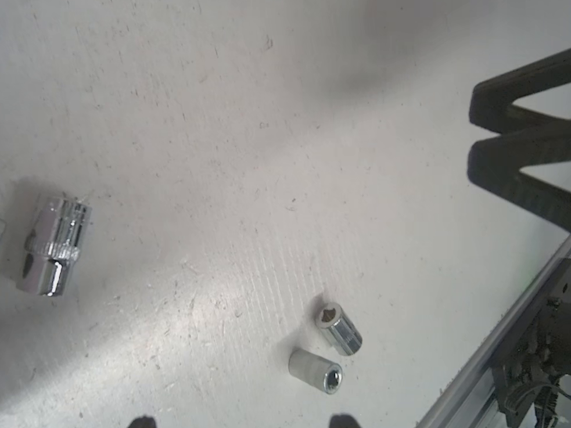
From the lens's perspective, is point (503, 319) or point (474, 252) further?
point (503, 319)

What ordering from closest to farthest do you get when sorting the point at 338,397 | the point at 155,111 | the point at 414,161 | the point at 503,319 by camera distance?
the point at 155,111 → the point at 338,397 → the point at 414,161 → the point at 503,319

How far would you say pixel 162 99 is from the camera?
0.487 ft

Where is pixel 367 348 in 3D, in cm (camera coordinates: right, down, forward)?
(4.5, 7.4, 24.7)

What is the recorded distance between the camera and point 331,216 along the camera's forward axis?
222mm

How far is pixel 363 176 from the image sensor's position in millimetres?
240

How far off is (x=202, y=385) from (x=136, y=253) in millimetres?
63

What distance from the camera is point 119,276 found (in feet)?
0.455

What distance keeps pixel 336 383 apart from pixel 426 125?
0.576 ft

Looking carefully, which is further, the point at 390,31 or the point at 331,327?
the point at 390,31

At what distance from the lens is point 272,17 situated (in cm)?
18.7

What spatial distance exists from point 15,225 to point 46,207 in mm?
12

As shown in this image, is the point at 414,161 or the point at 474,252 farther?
the point at 474,252

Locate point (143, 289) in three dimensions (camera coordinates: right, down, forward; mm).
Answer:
(-56, 28, 146)

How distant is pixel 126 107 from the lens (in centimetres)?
13.8

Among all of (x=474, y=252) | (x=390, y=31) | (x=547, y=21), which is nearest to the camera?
(x=390, y=31)

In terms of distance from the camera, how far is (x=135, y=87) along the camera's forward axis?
140 mm

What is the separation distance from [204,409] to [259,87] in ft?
0.451

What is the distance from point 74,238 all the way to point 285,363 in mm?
125

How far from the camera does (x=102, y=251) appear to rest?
13.4 cm

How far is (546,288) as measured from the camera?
1.356 ft

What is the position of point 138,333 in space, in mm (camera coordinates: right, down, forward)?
(-57, 44, 145)

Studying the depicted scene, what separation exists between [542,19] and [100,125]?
17.89 inches
